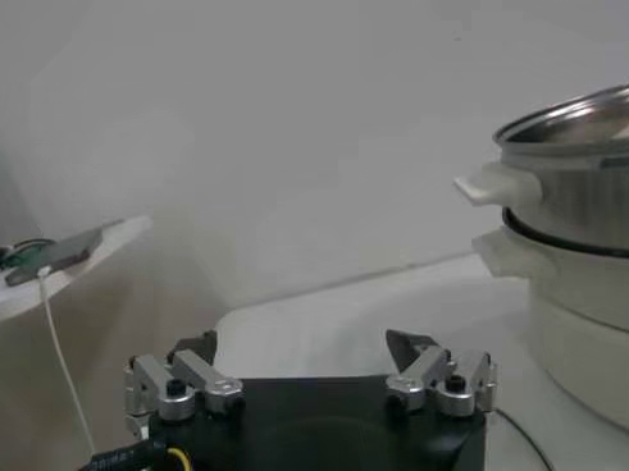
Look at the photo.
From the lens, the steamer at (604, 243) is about 10.9 in away.
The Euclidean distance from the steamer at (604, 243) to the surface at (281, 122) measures 19.0 in.
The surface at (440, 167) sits 26.3 in from the camera.
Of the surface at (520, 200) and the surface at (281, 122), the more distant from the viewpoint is the surface at (281, 122).
